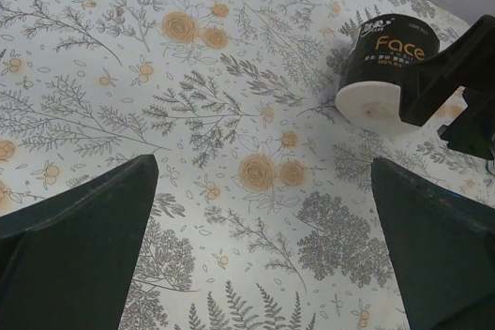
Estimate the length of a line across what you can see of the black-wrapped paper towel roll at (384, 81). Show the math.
Real size ≈ 13.6 cm
Edges: (371, 131), (403, 15)
Size in the image = √((403 - 371)² + (131 - 15)²) = 120 px
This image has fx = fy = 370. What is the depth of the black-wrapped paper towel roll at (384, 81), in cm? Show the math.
Distance from the camera = focal length × real size / size in the image = 370 × 13.6 / 120 = 41.9 cm
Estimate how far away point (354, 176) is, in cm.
43.1
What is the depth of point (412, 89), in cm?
32.3
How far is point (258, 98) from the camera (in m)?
0.417
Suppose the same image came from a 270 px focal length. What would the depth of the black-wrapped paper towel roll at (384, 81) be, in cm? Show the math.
Distance from the camera = focal length × real size / size in the image = 270 × 13.6 / 120 = 30.6 cm
